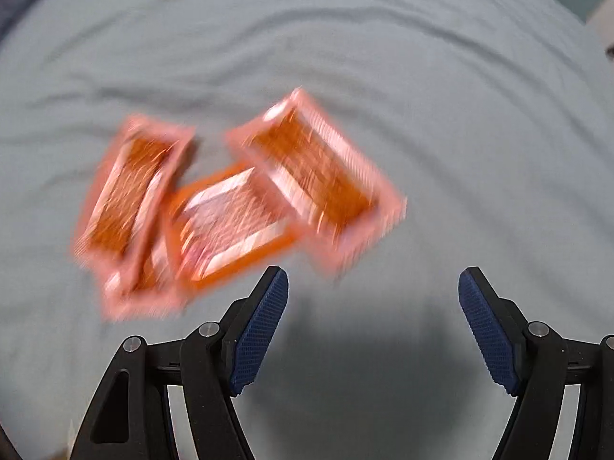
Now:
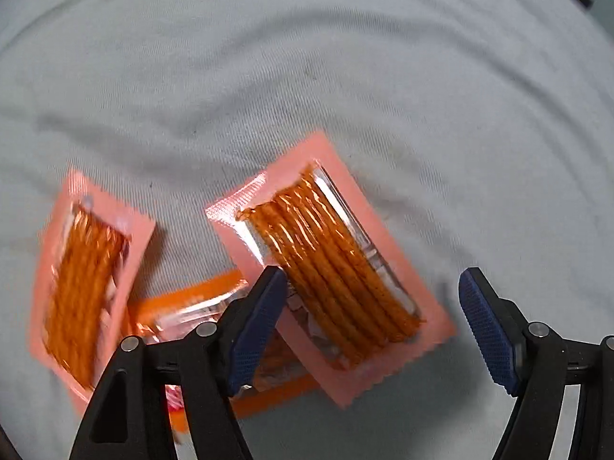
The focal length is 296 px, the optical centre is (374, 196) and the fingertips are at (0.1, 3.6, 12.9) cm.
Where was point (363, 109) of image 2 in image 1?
[330, 66]
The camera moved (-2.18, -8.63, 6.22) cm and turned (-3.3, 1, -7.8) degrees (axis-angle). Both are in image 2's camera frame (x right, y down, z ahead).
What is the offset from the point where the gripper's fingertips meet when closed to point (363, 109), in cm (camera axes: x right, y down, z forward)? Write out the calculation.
In image 1: (330, 66)
Lens distortion: too large to triangulate
Estimated depth: about 18.4 cm
Right of the camera = (x - centre x) * depth / focal length = (363 - 374) * 18.4 / 296 = -0.7 cm
Down from the camera = (y - centre y) * depth / focal length = (109 - 196) * 18.4 / 296 = -5.4 cm
Offset = (right, down, depth) - fingertips = (-0.7, -5.4, 18.4) - (0.1, 3.6, 12.9) = (-0.8, -9.0, 5.5) cm
Between the fingers? no
